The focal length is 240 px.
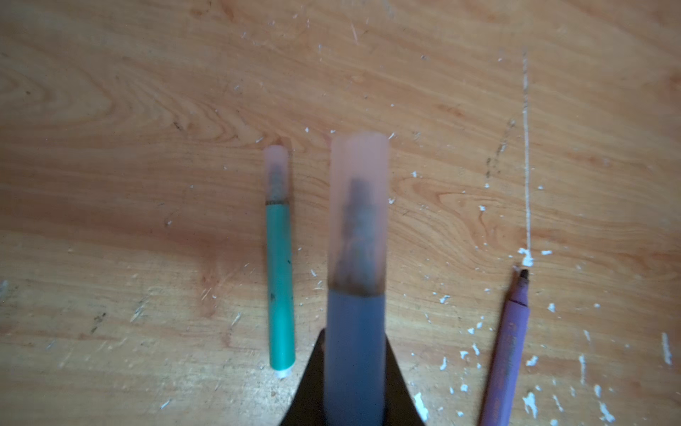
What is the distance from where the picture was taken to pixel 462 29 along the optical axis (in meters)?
0.206

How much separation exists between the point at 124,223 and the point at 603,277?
0.378 meters

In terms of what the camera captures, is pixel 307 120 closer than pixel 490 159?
Yes

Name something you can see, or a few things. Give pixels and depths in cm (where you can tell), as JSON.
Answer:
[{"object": "clear cap", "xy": [359, 206]}, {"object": "blue pen", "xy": [355, 350]}, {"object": "green pen", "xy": [280, 280], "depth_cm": 14.8}]

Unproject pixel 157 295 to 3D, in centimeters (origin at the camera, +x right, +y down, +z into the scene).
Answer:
(-11.4, 5.1, 14.5)

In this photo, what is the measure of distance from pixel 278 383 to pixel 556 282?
0.769 feet

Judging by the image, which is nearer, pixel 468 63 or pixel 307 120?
pixel 307 120

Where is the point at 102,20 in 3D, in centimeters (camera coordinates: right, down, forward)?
(-15.4, -10.8, 15.0)

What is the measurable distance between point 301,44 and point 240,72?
0.048m

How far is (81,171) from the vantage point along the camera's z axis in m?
0.142

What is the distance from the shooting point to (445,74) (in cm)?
19.9

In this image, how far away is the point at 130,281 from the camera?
0.142 meters

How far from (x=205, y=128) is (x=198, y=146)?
0.012 metres

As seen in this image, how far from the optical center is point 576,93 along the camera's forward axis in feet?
0.746

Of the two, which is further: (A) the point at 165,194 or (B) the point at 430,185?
(B) the point at 430,185

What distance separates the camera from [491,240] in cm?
19.5

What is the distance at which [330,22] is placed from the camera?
0.181 metres

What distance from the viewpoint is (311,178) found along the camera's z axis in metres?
0.169
